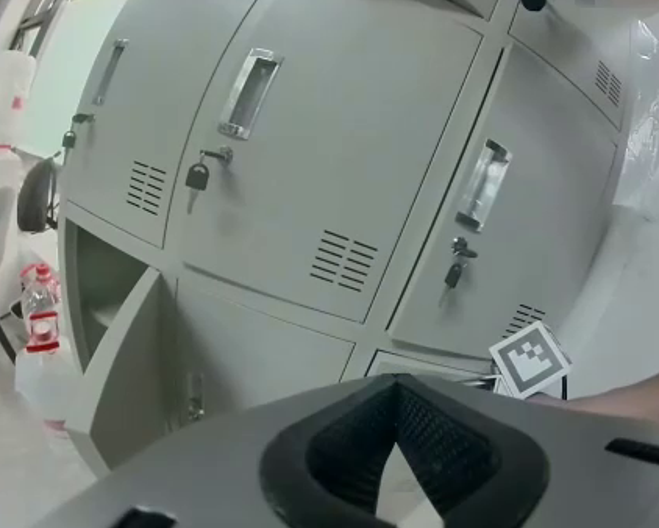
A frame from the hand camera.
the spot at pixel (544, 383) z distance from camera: 152 mm
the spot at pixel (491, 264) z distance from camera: 254 mm
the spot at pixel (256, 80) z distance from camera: 238 mm
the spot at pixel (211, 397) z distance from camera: 377 mm
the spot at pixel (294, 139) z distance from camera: 253 mm
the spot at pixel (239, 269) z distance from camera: 301 mm
